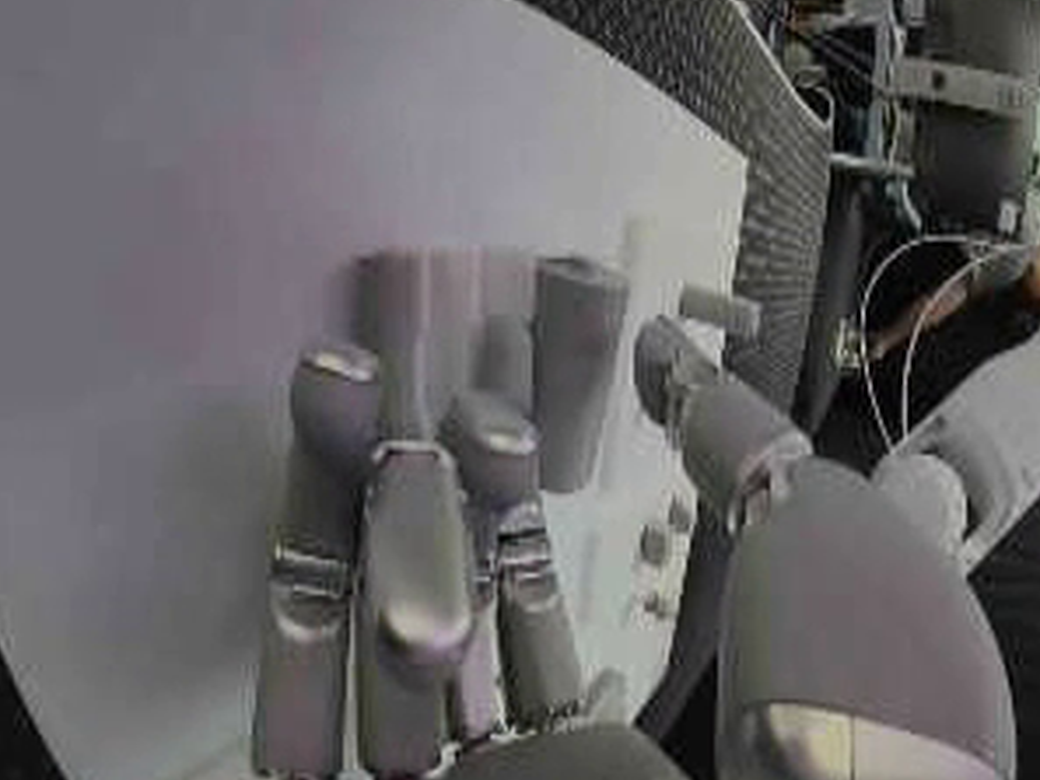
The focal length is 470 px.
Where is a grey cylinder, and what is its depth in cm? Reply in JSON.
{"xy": [576, 306], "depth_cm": 13.9}
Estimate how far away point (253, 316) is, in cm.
9.0
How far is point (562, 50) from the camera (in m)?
0.144
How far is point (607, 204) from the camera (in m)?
0.185
